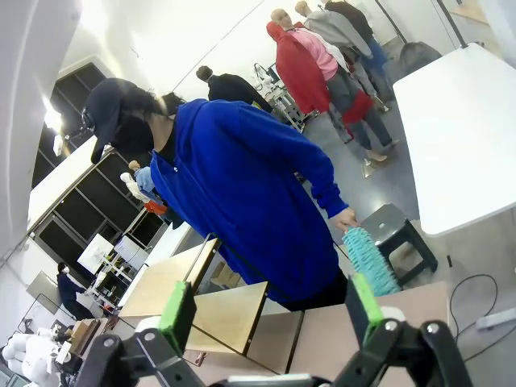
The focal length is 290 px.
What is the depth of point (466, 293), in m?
1.118
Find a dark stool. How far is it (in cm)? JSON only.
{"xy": [389, 229], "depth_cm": 134.6}
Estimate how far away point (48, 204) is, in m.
5.225
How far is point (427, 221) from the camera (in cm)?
67.8
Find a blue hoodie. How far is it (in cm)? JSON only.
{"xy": [231, 185], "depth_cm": 77.4}
